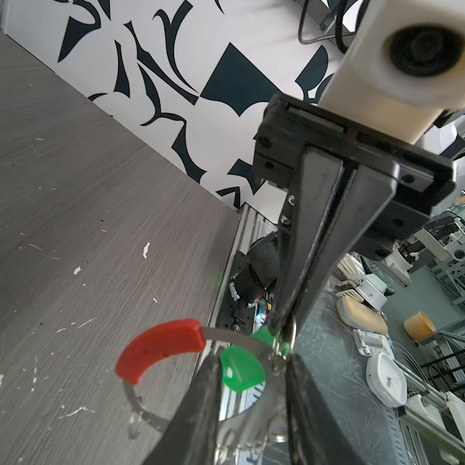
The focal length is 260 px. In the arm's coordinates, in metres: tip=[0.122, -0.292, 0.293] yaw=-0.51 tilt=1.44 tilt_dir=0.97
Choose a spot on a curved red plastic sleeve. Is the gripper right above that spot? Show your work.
Curved red plastic sleeve: pixel (176, 338)
Spot straight below the gripper: below the image
Offset right in the image ≈ -0.018 m
Offset up in the image ≈ 0.026 m
Image right, in the arm's axes = (cos(yaw), sin(yaw)) = (cos(-0.51), sin(-0.51)) = (0.873, -0.488)
Image up, in the arm's axes = (-sin(yaw), cos(yaw)) = (0.488, 0.873)
Move = offset right * image right + offset up * image up = -0.018 * (0.873, -0.488) + 0.026 * (0.488, 0.873) = (-0.003, 0.031) m
New position = tip + move = (0.122, -0.292) + (-0.003, 0.031) = (0.119, -0.261) m
Distance to move = sqrt((-0.003)^2 + 0.031^2) = 0.031 m
Lined up (within 0.02 m)? 0.031 >= 0.02, so no
